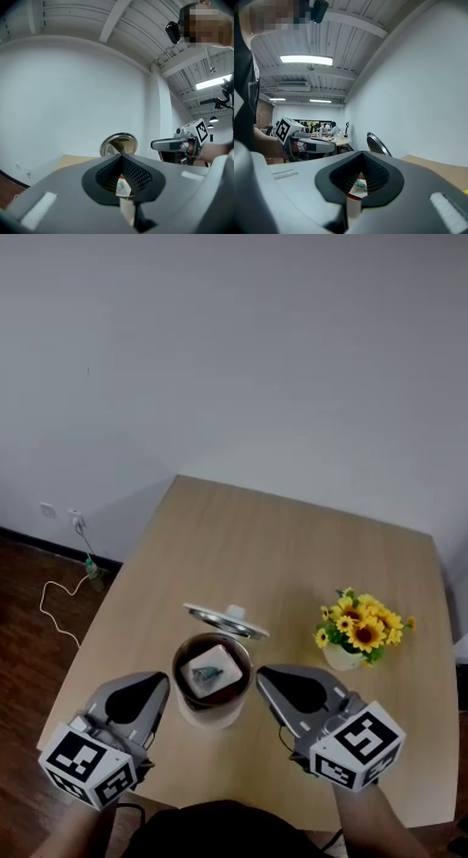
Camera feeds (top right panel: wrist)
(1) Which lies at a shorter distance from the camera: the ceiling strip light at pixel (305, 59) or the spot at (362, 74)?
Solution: ceiling strip light at pixel (305, 59)
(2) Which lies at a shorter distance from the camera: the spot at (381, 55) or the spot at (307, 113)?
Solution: spot at (381, 55)
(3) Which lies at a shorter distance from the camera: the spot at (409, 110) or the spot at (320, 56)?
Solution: spot at (409, 110)
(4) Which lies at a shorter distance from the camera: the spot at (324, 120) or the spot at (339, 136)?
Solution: spot at (339, 136)
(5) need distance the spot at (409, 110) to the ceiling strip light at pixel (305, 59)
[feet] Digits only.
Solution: 6.4
